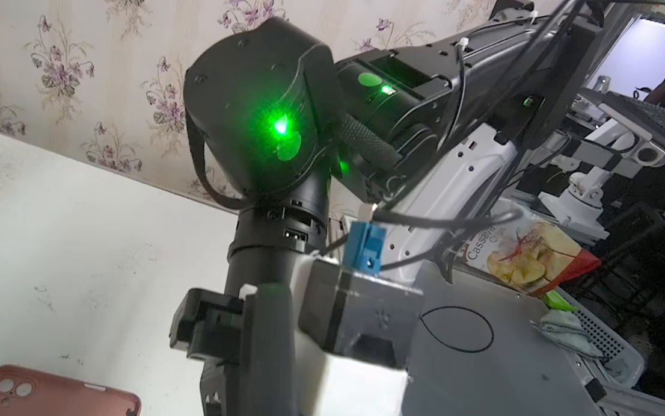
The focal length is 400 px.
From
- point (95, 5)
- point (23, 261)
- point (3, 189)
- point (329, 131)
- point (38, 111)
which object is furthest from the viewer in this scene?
point (38, 111)

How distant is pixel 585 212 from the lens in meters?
1.331

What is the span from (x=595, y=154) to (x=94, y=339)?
87.1cm

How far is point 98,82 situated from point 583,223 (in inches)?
52.33

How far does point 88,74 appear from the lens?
0.688m

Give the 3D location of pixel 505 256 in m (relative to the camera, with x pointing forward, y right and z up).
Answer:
(0.909, 0.351, -0.095)

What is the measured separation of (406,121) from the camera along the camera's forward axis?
0.256 m

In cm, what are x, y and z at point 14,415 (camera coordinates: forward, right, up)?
(34.3, -30.3, -18.6)

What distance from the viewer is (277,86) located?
0.607ft

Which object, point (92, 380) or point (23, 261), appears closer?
point (92, 380)

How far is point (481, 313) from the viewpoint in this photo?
2.662 ft

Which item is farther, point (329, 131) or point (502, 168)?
point (502, 168)

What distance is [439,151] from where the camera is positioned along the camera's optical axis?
0.291 m

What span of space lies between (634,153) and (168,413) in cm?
84.8

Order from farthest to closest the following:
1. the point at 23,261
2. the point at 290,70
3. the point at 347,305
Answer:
1. the point at 23,261
2. the point at 290,70
3. the point at 347,305

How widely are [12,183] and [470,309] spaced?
816 millimetres

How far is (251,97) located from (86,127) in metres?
0.714

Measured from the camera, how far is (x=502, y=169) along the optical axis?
0.470m

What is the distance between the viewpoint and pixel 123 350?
0.443 m

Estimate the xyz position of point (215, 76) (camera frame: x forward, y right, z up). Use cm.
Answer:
(19.3, -5.8, 6.1)

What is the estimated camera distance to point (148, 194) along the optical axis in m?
0.677

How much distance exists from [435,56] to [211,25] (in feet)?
1.627

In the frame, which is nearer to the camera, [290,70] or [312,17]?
[290,70]
